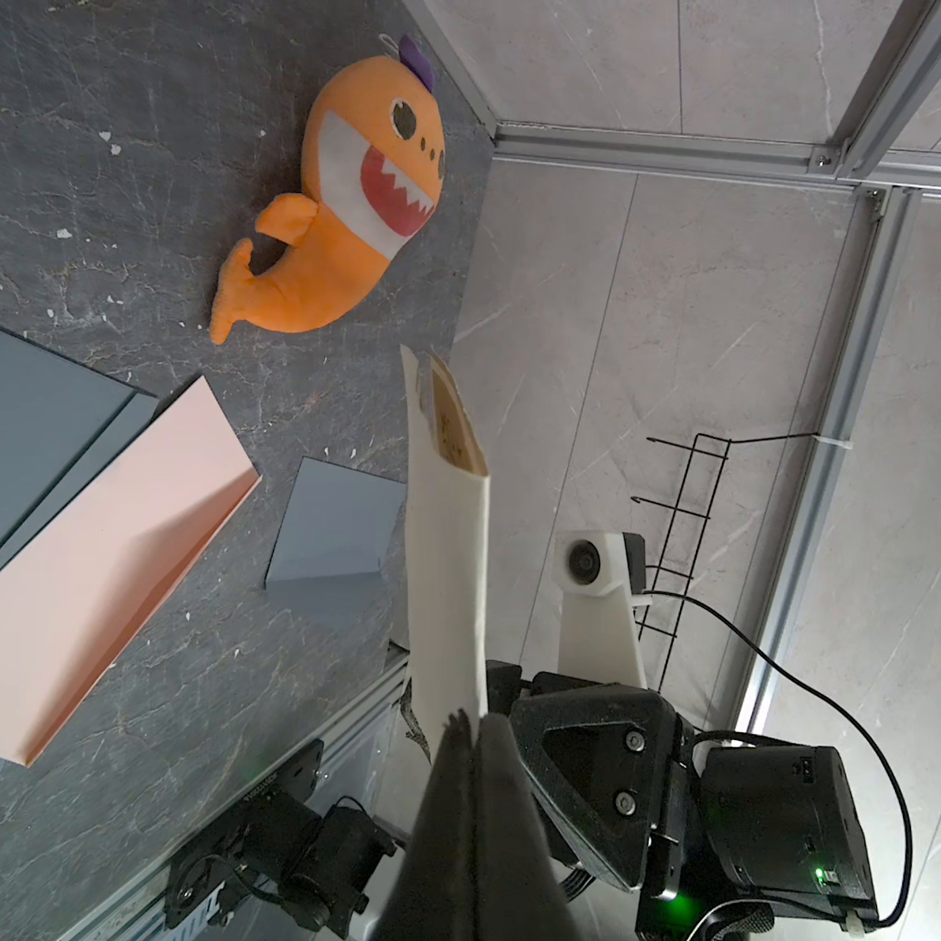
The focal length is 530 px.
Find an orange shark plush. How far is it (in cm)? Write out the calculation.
Location: (334, 223)
Opposite edges: (277, 332), (427, 62)
Apparent size = √((427 − 277)² + (332 − 62)²) = 309 px
True size ≈ 21.6 cm
Distance from the camera = focal length × true size ÷ apparent size = 530 × 21.6 ÷ 309 = 37.0 cm
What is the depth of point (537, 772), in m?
0.18
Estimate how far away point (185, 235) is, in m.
0.33
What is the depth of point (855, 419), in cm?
60.7
